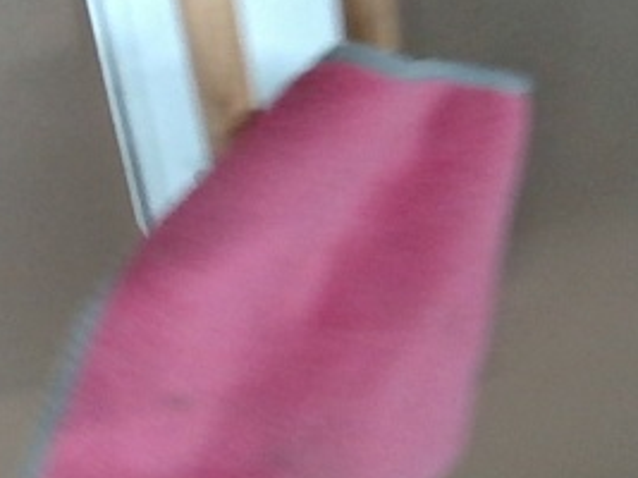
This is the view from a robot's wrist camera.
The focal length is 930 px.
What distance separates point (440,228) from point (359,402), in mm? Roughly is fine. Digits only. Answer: 50
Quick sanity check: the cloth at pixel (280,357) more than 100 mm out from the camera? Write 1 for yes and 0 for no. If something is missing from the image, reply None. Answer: 1
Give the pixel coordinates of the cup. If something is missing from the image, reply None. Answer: None
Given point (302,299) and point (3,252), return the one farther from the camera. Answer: point (3,252)
